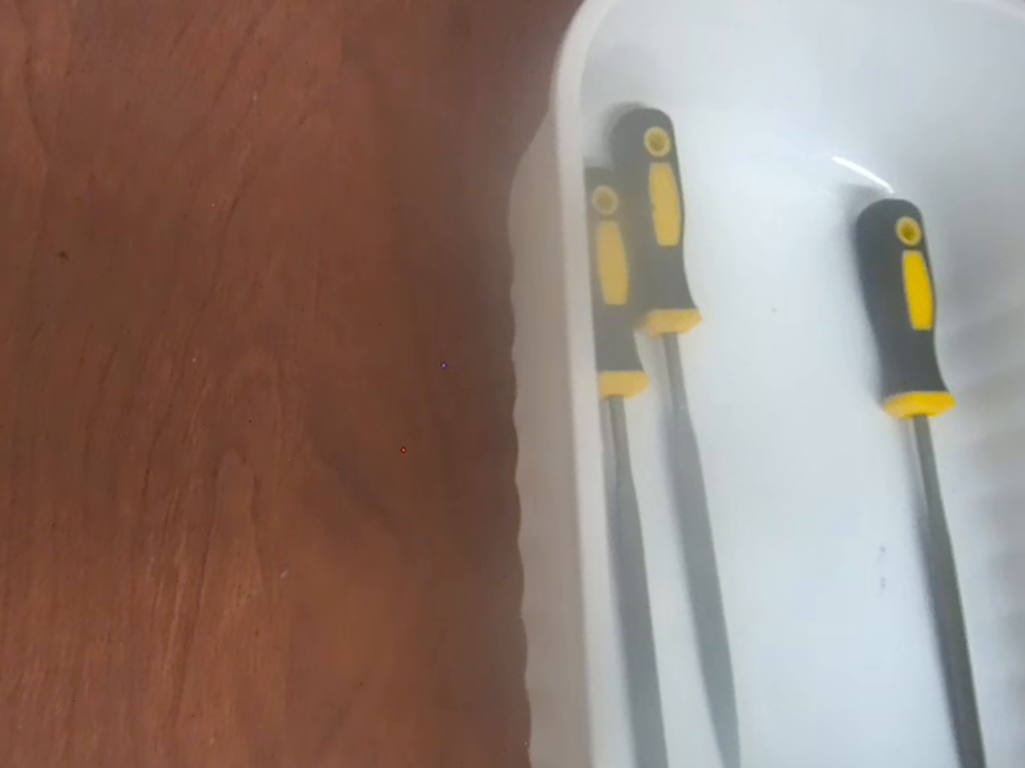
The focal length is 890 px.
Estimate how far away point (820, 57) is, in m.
0.27
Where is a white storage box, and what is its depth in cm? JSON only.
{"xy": [838, 77], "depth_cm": 27.6}
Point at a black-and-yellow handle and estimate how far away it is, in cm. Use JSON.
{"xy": [891, 250], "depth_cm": 27.0}
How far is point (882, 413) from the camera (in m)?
0.27
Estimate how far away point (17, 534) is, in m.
0.21
